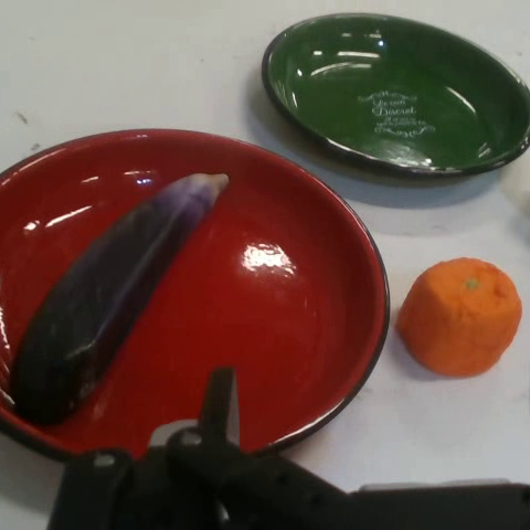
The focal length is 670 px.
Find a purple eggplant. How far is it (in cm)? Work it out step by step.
Pixel: (102, 294)
Edges: (73, 263), (144, 308)
Size in the image = √((144 − 73)² + (308 − 263)²) = 84 px
True size ≈ 4.5 cm
Distance from the camera = focal length × true size ÷ size in the image = 670 × 4.5 ÷ 84 = 35.9 cm
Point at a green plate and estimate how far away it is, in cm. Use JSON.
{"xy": [401, 94], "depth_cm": 58.2}
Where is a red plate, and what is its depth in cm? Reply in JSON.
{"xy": [301, 298], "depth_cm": 40.8}
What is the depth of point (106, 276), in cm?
35.3
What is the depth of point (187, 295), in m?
0.399
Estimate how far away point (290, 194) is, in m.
0.443
